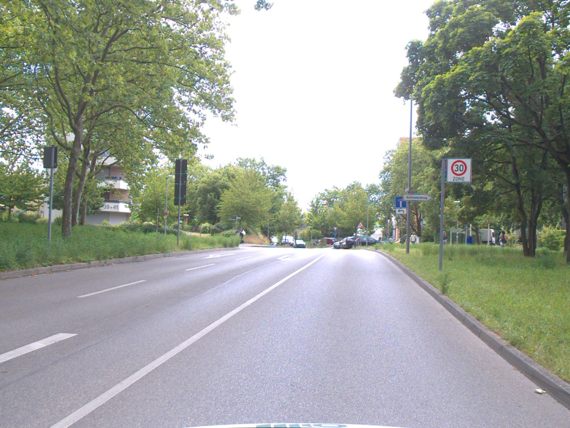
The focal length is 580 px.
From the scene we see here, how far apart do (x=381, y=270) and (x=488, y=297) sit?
7986 mm

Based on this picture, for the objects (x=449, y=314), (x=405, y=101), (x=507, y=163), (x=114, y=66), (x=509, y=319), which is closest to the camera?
(x=509, y=319)

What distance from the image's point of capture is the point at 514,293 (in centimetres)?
1028

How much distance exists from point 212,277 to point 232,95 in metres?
11.5

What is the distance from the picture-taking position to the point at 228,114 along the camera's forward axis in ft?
77.6

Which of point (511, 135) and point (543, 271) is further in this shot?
point (511, 135)

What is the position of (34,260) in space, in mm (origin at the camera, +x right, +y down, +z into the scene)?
(-6265, 1117, 14262)

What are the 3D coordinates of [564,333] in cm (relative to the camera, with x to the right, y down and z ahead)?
(345, 141, 720)

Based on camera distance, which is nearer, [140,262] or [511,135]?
[140,262]

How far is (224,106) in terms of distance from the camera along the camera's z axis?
23.3 meters

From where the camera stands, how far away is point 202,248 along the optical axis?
28.2 meters

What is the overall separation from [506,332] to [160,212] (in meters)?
52.7

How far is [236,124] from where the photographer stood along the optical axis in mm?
24491

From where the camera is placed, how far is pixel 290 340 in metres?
7.24

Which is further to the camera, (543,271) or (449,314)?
(543,271)

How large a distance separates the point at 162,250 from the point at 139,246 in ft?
7.42

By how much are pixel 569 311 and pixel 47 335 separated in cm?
721

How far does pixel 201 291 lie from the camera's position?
1165 centimetres

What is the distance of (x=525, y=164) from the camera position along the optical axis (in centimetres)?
2373

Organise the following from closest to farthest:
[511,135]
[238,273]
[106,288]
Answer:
[106,288] < [238,273] < [511,135]

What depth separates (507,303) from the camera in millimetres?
9248

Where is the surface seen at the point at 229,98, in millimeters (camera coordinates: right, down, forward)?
(-2282, -4492, 23508)

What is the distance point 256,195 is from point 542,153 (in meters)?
44.2
